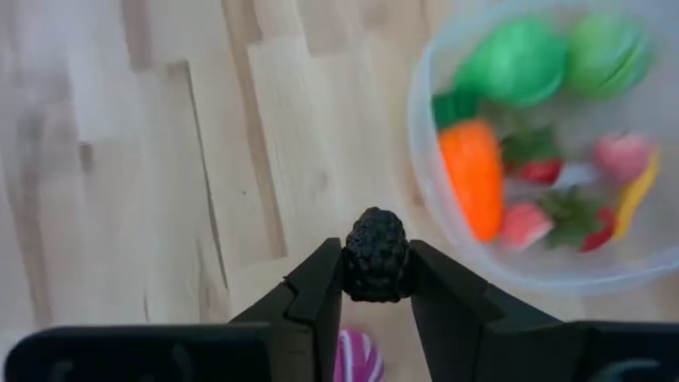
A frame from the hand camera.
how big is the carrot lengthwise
Around 6.5 cm long.
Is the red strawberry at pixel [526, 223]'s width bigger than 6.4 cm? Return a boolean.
False
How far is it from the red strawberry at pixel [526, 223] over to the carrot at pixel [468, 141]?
Around 5.7 cm.
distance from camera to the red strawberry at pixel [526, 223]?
Approximately 19.4 cm.
